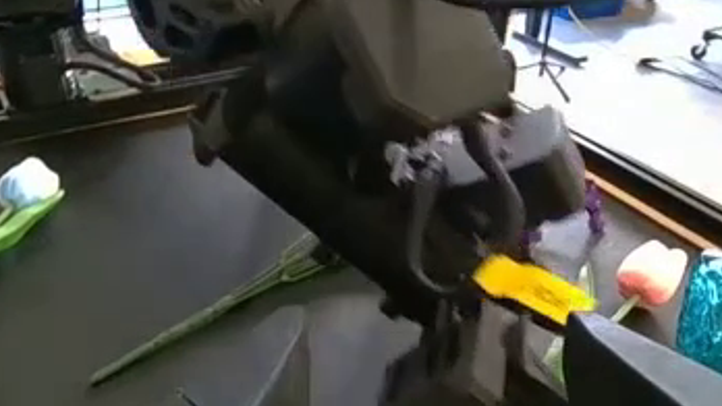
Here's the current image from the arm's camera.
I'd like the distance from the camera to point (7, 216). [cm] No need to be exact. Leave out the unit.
46

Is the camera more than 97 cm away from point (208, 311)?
no

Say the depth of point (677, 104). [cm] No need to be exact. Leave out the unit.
292

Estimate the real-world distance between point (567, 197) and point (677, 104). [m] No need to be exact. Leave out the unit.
3.00

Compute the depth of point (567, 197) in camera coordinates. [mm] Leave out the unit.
268

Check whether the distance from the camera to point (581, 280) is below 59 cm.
yes

